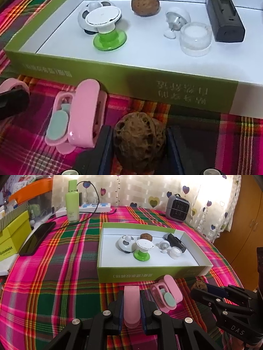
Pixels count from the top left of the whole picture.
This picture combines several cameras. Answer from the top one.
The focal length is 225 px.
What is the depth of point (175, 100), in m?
0.15
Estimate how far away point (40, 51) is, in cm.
23.0
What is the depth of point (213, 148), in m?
0.13
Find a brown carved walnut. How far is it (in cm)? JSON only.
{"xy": [138, 146], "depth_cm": 10.3}
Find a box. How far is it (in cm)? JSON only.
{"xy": [175, 87], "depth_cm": 14.0}
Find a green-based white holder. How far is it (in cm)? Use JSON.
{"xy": [104, 31], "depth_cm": 19.8}
